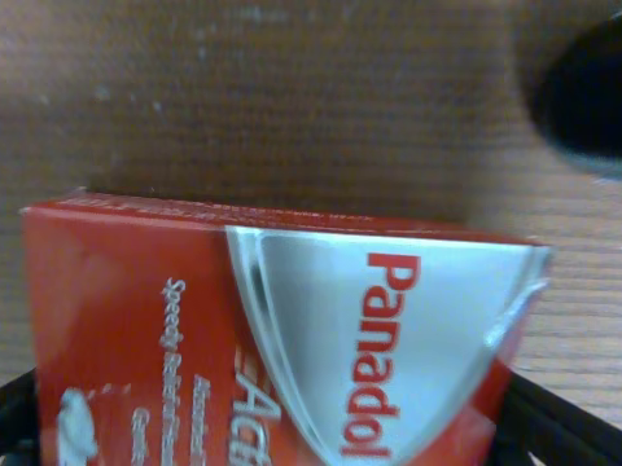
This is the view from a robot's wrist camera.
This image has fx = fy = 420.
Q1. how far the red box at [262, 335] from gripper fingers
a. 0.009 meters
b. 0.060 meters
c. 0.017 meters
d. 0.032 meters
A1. d

